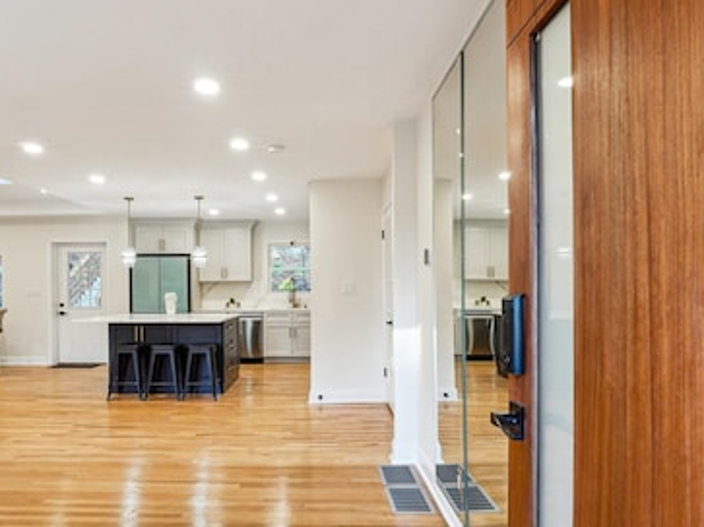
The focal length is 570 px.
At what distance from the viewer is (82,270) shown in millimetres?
9051

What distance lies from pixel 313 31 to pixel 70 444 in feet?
11.5

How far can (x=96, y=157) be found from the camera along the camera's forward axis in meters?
5.18

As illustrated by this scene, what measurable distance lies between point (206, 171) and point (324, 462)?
3.26 m

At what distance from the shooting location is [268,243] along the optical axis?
982cm

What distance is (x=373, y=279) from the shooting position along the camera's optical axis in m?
6.08

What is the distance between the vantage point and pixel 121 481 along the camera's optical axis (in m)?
3.40

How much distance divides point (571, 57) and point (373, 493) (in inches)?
109

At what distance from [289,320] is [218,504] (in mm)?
6303

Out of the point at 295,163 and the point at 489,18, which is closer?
the point at 489,18

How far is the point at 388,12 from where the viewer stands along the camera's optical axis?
103 inches

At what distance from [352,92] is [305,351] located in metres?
6.35

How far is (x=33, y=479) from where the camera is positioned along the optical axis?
3.41m

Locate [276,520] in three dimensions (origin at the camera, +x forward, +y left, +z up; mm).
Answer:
(2810, 392, -1324)

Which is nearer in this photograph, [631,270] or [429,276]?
[631,270]

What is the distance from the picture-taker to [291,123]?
4166 millimetres

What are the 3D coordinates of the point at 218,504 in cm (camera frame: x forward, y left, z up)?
(302, 75, -134)

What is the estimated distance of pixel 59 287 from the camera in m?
8.95

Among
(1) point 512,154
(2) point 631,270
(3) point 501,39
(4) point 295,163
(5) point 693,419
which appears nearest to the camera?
(5) point 693,419

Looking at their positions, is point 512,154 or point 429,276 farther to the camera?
point 429,276

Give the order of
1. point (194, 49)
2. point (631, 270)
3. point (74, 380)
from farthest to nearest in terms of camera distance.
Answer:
point (74, 380) > point (194, 49) > point (631, 270)

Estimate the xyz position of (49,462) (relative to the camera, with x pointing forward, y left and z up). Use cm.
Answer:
(379, 213, -140)

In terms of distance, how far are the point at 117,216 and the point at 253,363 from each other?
314 centimetres
